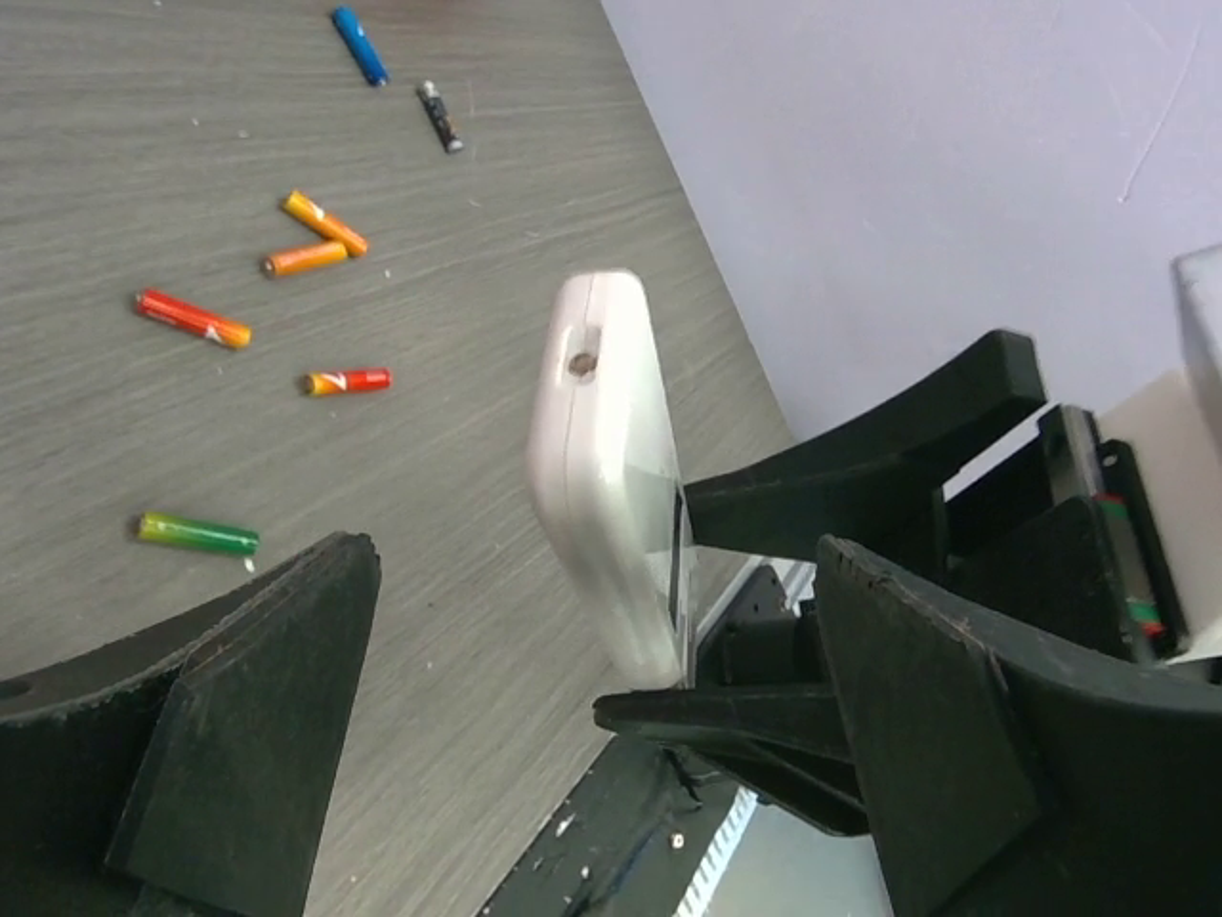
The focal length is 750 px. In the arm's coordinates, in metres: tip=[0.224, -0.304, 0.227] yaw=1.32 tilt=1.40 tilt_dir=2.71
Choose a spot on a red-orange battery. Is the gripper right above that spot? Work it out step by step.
Red-orange battery: pixel (155, 304)
Where the gripper would land: (595, 554)
Gap right in the picture ≈ -0.048 m
Gap up in the picture ≈ 0.135 m
Picture right, in the arm's axes = (cos(yaw), sin(yaw)) = (cos(1.32), sin(1.32)) = (0.248, 0.969)
Picture up, in the arm's axes = (-sin(yaw), cos(yaw)) = (-0.969, 0.248)
Move = gap right · picture right + gap up · picture up = -0.048 · (0.248, 0.969) + 0.135 · (-0.969, 0.248) = (-0.143, -0.013) m
Goal = tip + move = (0.224, -0.304) + (-0.143, -0.013) = (0.081, -0.317) m
Distance to move = √((-0.143)² + (-0.013)²) = 0.144 m
Lined up (within 0.02 m)? 0.144 ≥ 0.02, so no
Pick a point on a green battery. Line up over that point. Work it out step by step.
Green battery: pixel (167, 530)
Where the gripper would land: (595, 554)
Gap right in the picture ≈ -0.022 m
Gap up in the picture ≈ 0.049 m
Picture right, in the arm's axes = (cos(yaw), sin(yaw)) = (cos(1.32), sin(1.32)) = (0.248, 0.969)
Picture up, in the arm's axes = (-sin(yaw), cos(yaw)) = (-0.969, 0.248)
Move = gap right · picture right + gap up · picture up = -0.022 · (0.248, 0.969) + 0.049 · (-0.969, 0.248) = (-0.053, -0.009) m
Goal = tip + move = (0.224, -0.304) + (-0.053, -0.009) = (0.171, -0.313) m
Distance to move = √((-0.053)² + (-0.009)²) = 0.054 m
Lined up before the move (within 0.02 m)? 0.054 ≥ 0.02, so no
